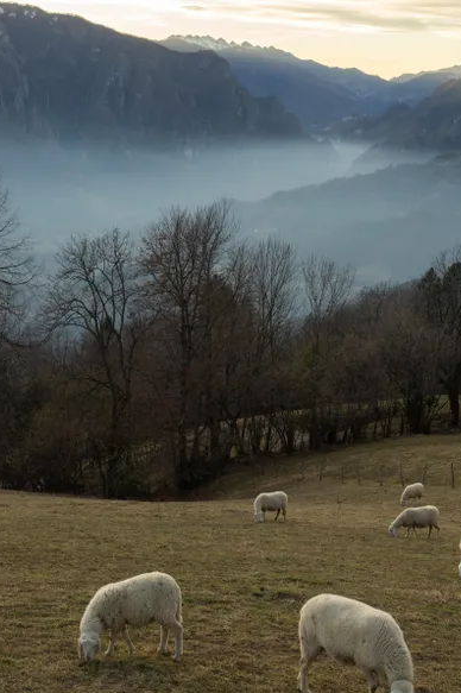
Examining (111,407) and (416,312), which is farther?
(416,312)

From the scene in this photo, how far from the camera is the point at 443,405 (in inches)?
2622

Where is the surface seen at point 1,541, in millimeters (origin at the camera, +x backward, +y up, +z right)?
(-21094, -5081, -5971)

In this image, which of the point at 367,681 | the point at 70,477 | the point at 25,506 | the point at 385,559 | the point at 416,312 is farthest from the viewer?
the point at 416,312

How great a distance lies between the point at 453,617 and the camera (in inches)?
632

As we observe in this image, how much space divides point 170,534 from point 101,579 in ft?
20.8

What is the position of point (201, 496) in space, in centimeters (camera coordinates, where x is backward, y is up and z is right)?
(-4799, -881, -173)

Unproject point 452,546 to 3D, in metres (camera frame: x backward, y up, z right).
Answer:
(-24.12, -5.81, 6.45)

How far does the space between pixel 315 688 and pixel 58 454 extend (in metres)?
35.4

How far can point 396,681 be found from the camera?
436 inches

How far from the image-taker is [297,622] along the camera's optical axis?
15.2 metres

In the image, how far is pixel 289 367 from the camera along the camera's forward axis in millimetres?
55798

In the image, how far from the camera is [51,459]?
45.7 m

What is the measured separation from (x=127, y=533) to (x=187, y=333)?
29.2 m

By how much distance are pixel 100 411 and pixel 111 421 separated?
161 centimetres

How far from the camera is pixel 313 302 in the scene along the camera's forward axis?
6824cm

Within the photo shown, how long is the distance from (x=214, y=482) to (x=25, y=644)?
3787cm

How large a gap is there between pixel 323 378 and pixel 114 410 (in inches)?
609

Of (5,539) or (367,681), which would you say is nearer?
(367,681)

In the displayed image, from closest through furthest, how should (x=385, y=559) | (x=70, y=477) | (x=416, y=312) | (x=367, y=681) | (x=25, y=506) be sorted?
(x=367, y=681) < (x=385, y=559) < (x=25, y=506) < (x=70, y=477) < (x=416, y=312)

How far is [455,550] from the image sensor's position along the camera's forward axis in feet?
76.5

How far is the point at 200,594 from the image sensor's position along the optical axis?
16.5m

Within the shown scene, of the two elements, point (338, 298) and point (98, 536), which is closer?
point (98, 536)
